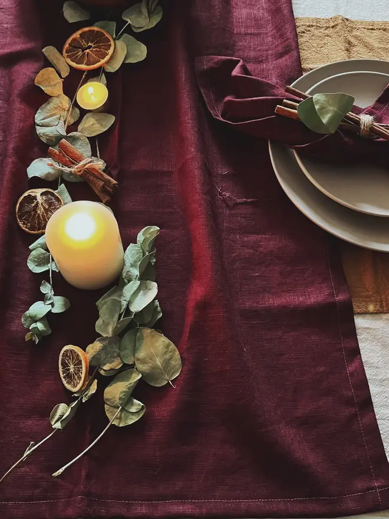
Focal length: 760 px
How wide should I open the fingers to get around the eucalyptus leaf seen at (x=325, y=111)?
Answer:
5 centimeters
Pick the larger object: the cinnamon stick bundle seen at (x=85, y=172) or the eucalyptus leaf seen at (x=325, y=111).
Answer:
The cinnamon stick bundle
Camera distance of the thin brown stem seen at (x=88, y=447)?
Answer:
80 centimeters
